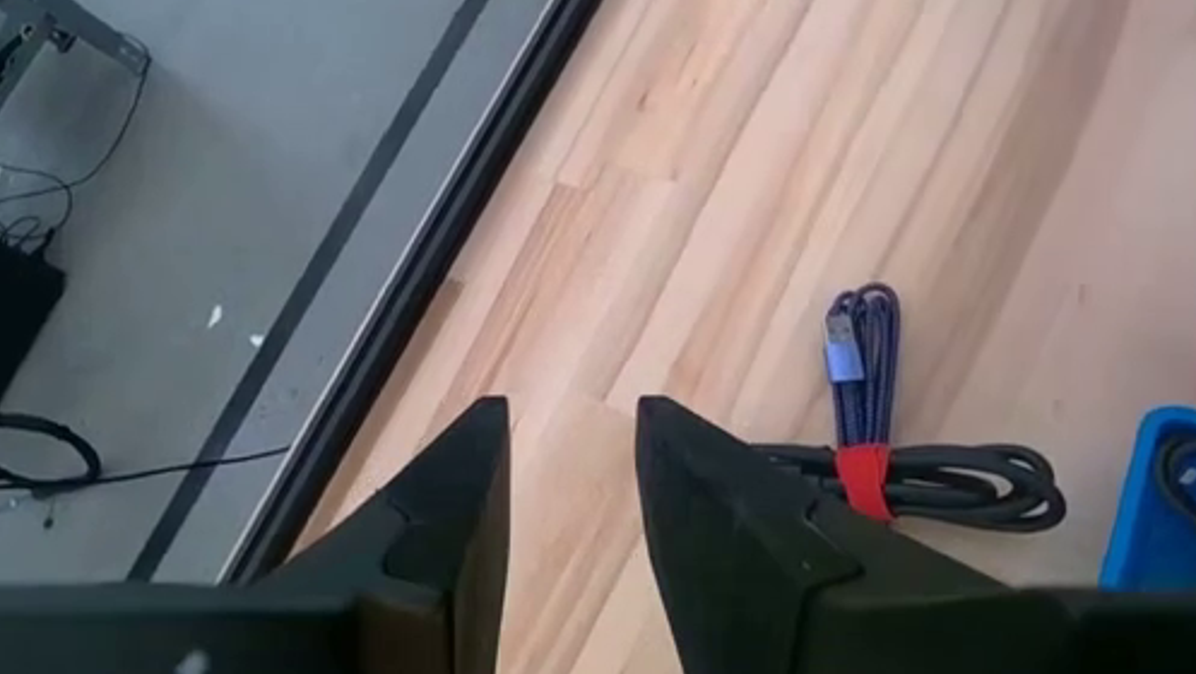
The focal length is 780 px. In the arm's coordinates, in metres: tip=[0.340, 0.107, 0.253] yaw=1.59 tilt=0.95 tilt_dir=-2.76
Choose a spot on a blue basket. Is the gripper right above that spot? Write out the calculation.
Blue basket: pixel (1161, 557)
Where the gripper would land: (823, 638)
Error right in the image ≈ 0.107 m
Error up in the image ≈ 0.012 m
Image right, in the arm's axes = (cos(yaw), sin(yaw)) = (cos(1.59), sin(1.59)) = (-0.019, 1.000)
Image up, in the arm's axes = (-sin(yaw), cos(yaw)) = (-1.000, -0.019)
Move = error right × image right + error up × image up = 0.107 × (-0.019, 1.000) + 0.012 × (-1.000, -0.019) = (-0.014, 0.107) m
Target = tip + move = (0.340, 0.107) + (-0.014, 0.107) = (0.326, 0.214) m
Length of the move = √((-0.014)² + 0.107²) = 0.108 m
Lined up (within 0.02 m)? 0.108 ≥ 0.02, so no
